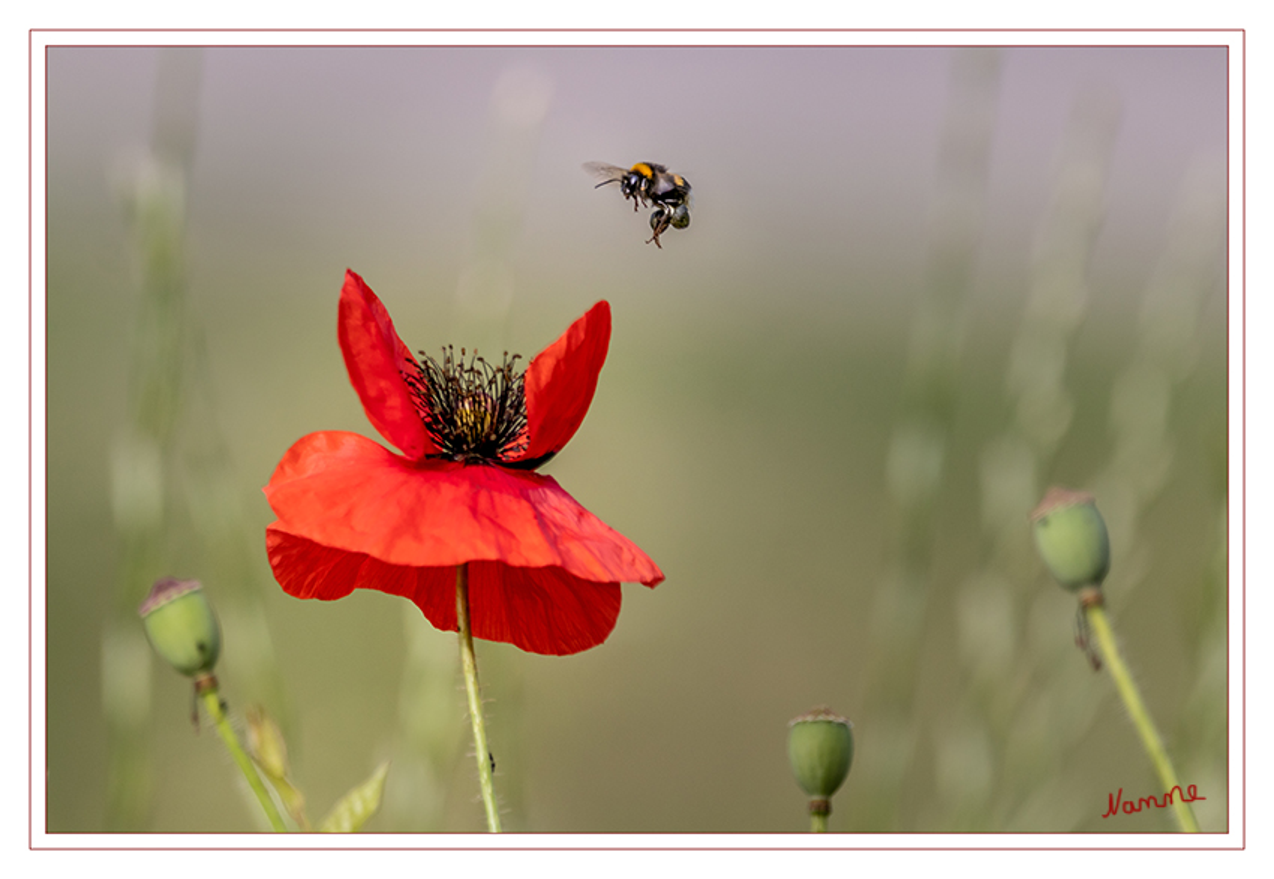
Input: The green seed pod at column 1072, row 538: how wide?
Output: 0.010 m
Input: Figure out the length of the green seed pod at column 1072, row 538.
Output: 0.015 m
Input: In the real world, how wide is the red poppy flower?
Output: 0.055 m
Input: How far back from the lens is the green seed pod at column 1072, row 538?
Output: 0.203 m
